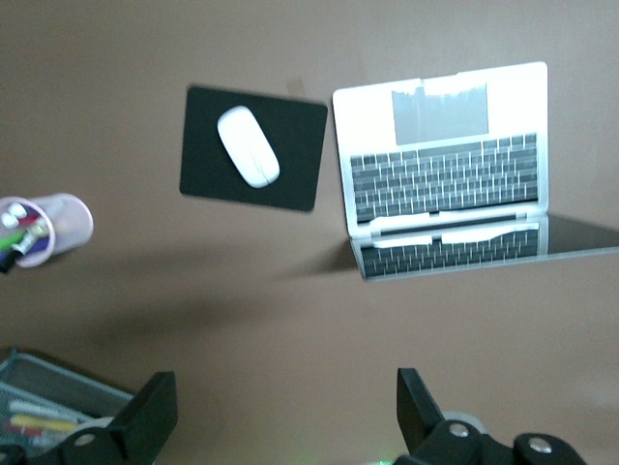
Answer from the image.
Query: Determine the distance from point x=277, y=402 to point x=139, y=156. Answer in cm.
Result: 45.3 centimetres.
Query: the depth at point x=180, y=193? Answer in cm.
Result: 56.8 centimetres.
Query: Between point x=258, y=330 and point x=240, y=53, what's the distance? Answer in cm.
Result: 41.9 centimetres.
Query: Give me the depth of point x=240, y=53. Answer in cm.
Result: 52.8 centimetres.
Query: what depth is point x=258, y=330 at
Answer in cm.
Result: 60.8 centimetres.
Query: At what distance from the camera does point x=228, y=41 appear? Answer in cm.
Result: 52.6 centimetres.
